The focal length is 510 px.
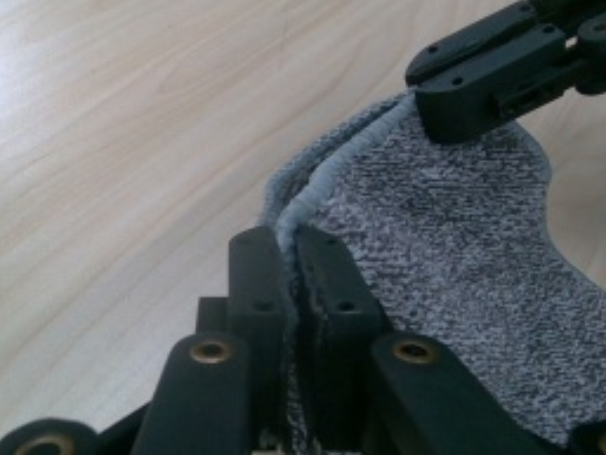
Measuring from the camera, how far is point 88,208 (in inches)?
7.17

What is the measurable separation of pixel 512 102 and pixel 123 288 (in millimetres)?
134

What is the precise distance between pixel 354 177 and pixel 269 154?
0.078 metres

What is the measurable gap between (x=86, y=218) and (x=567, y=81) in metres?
0.159

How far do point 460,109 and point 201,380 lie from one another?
0.404ft

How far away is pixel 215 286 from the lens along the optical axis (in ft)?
0.583

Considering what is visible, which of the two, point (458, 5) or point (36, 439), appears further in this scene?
point (458, 5)

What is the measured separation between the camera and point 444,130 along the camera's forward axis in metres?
0.162

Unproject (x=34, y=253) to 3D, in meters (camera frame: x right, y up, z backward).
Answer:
(-0.093, -0.009, -0.166)

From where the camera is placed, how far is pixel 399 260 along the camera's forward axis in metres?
0.159

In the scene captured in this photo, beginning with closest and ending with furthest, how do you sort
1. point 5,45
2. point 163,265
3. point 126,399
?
1. point 126,399
2. point 163,265
3. point 5,45

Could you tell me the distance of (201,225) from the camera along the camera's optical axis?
0.191 meters

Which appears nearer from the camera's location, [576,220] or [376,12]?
[576,220]

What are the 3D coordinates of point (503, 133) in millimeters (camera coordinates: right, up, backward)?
(66, 31, -181)

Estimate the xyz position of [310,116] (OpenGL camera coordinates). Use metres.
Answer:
(0.002, 0.051, -0.242)

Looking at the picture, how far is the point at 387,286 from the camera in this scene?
0.493ft

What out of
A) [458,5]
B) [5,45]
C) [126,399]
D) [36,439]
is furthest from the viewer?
[458,5]

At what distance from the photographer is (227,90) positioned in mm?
239

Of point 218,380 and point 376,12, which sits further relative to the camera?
point 376,12

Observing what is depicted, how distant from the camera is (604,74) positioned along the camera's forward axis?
0.500ft

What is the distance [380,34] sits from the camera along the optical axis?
0.297m

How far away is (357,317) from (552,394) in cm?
11.1

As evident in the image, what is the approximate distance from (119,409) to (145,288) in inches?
1.63
